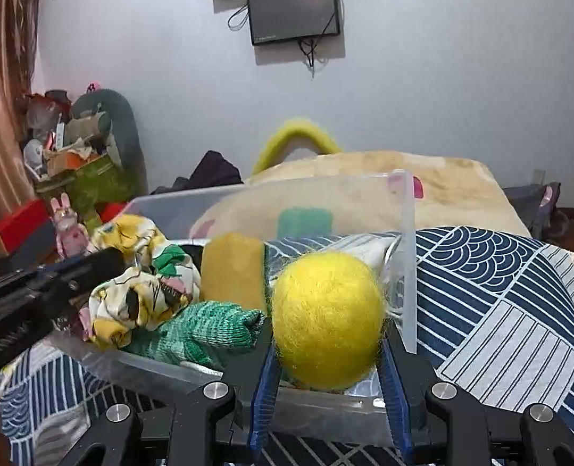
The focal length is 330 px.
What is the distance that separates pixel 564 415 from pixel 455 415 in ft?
0.438

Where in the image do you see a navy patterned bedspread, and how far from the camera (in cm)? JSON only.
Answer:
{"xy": [505, 300], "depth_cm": 18.4}

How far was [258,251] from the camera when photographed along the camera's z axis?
7.37 inches

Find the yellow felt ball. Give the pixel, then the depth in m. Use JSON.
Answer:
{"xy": [327, 319], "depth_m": 0.094}

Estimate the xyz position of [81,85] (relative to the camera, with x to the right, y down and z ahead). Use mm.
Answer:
(-1272, -899, 1573)

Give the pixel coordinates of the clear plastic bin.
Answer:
(407, 269)

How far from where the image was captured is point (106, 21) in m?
1.359

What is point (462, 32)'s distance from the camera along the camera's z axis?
3.688ft

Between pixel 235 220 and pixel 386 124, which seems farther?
pixel 386 124

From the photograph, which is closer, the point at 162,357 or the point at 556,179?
the point at 162,357

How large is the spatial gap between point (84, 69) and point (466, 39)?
2051mm

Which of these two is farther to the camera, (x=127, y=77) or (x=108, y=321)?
(x=127, y=77)

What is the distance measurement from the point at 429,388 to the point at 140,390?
0.631 feet

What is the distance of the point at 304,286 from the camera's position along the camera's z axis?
10.0cm

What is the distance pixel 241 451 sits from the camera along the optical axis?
62 mm

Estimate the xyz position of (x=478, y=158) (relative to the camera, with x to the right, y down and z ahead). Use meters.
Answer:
(0.939, -0.388, 1.412)

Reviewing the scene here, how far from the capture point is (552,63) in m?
1.046

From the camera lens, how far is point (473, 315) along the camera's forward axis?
18.5cm

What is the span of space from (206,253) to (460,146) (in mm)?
1565

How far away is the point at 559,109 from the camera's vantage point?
1.151 m
